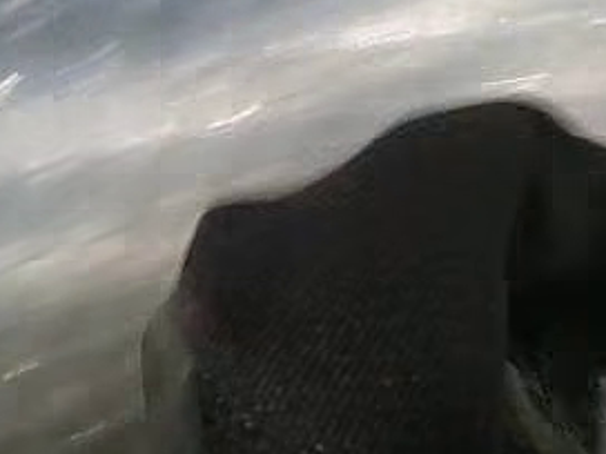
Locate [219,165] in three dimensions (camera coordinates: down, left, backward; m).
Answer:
(-0.008, 0.011, -0.123)

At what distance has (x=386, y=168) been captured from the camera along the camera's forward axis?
0.274ft

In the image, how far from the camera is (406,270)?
7.2 cm

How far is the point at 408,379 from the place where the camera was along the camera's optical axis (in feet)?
0.214

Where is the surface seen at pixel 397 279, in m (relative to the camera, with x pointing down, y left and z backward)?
(0.004, -0.007, -0.071)

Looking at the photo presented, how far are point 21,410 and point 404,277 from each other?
71 mm

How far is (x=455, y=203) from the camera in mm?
79

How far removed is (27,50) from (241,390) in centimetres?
5.6

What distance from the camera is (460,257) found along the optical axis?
0.073m

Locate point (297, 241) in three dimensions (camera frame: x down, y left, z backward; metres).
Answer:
(0.001, 0.000, -0.076)

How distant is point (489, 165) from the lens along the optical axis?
8.5cm

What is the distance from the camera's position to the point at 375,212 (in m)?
0.078

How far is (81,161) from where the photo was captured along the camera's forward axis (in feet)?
0.369

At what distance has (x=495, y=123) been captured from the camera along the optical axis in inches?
3.57

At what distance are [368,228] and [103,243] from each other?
0.173ft
